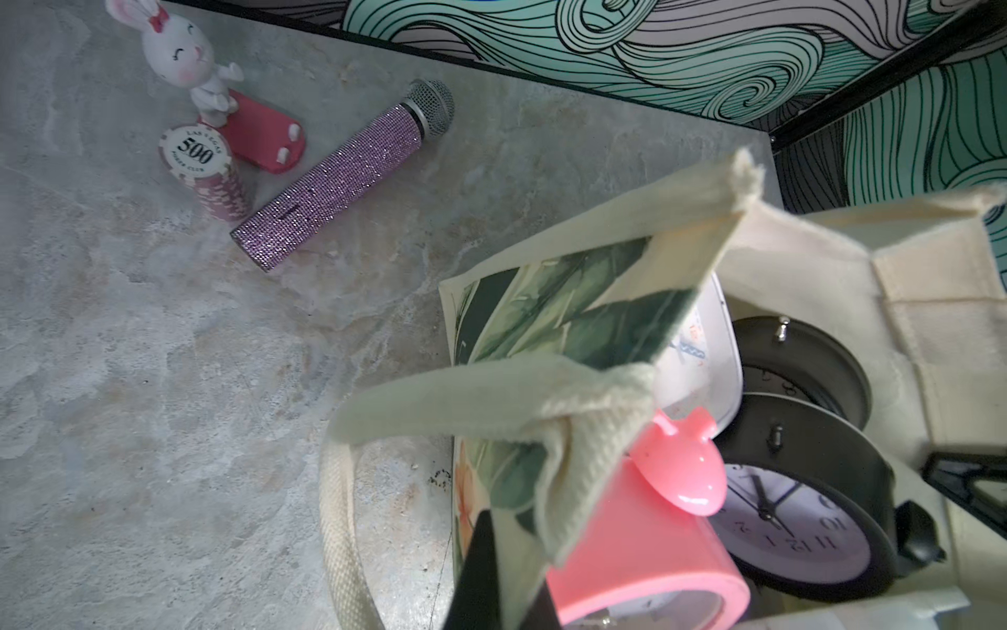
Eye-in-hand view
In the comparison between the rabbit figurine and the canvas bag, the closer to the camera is the canvas bag.
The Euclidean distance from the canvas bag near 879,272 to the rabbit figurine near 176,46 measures 0.41m.
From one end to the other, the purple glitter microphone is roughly 0.23m.
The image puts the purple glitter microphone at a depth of 0.32m.
